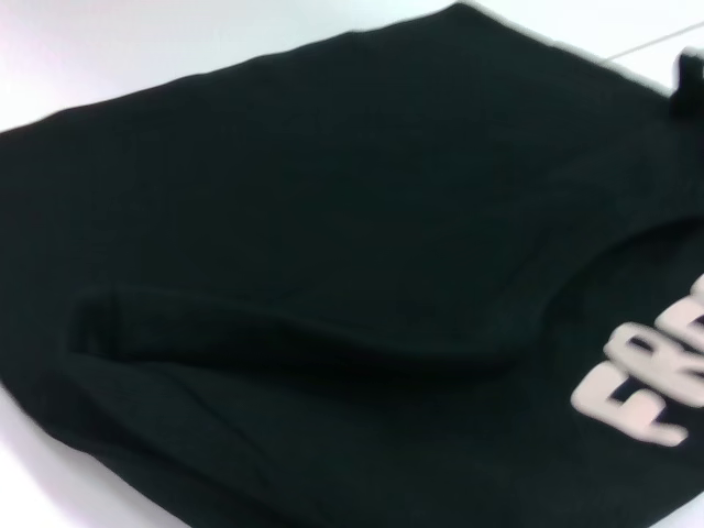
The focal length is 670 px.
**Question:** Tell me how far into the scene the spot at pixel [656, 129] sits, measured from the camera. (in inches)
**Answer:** 19.5 inches

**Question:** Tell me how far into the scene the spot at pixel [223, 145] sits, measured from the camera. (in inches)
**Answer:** 17.3 inches

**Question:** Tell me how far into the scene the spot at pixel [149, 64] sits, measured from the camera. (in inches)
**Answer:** 21.0 inches

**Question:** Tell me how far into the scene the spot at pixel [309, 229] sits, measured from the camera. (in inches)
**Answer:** 15.0 inches

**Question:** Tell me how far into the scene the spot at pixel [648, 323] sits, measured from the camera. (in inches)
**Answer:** 13.6 inches

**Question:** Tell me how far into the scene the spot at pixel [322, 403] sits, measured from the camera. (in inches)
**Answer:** 11.6 inches

